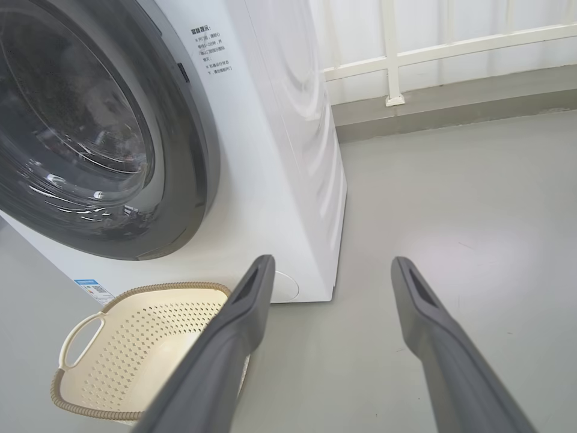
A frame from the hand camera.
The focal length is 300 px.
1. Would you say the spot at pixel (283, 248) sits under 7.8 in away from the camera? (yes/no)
No
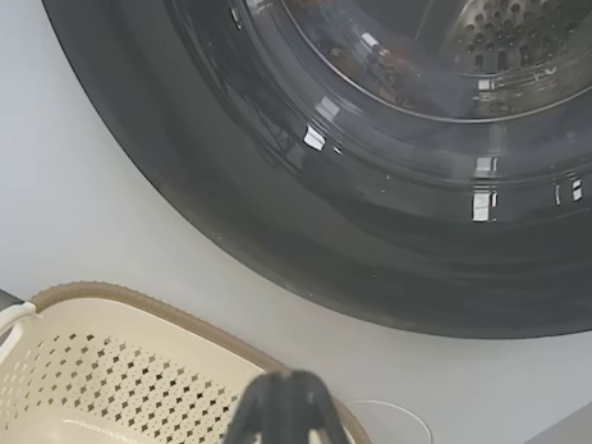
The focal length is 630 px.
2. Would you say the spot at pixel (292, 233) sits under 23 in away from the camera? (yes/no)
Yes
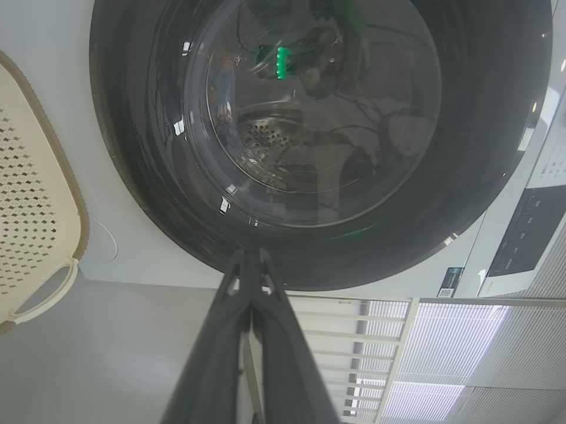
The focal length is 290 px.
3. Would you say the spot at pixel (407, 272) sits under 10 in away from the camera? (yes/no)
No
